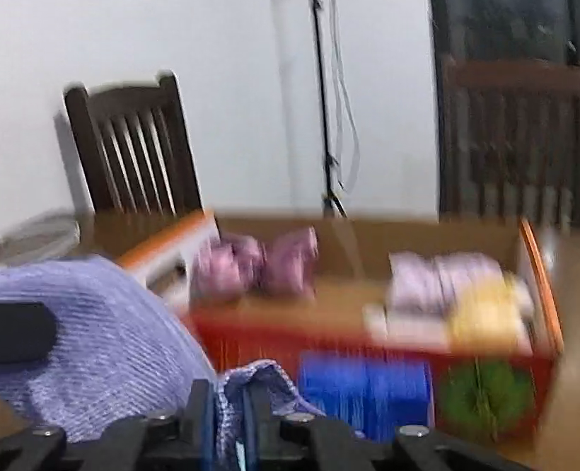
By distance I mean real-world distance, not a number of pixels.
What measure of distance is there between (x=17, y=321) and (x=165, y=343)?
51 millimetres

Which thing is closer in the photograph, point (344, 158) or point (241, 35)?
point (241, 35)

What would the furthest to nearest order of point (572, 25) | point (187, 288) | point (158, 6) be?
point (572, 25) > point (158, 6) > point (187, 288)

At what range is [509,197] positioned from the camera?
1.28m

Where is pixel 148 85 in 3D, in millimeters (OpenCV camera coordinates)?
(-331, -365, 1195)

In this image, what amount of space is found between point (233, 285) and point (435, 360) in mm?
247

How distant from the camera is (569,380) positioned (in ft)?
1.12

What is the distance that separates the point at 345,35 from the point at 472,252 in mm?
1615

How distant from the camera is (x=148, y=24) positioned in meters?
1.21

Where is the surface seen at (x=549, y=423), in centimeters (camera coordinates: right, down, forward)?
(17.3, 11.8, 29.9)

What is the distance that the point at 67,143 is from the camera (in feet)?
3.23

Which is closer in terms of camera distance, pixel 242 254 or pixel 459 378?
pixel 459 378

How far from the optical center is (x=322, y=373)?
285 millimetres

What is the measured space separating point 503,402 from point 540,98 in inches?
42.59

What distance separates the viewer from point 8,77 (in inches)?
32.39

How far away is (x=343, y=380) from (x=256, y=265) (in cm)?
24.2

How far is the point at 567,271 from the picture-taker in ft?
1.71

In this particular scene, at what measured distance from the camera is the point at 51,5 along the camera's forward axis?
2.956 feet

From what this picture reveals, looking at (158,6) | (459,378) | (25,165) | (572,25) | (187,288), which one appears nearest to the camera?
(459,378)

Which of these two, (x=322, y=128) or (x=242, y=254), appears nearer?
(x=242, y=254)

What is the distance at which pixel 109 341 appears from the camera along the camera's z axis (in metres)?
0.16

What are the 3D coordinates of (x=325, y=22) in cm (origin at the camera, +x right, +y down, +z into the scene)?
(14.6, -80.1, 187.3)

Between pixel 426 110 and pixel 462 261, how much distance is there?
1.61 metres
